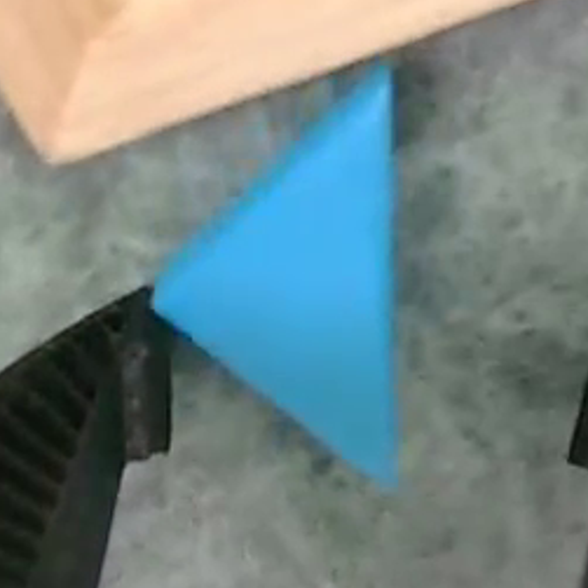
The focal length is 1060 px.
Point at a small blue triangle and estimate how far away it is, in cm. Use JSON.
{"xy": [301, 277], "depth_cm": 11.5}
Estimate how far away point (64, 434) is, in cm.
10.1
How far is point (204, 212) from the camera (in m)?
0.12
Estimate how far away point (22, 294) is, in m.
0.13
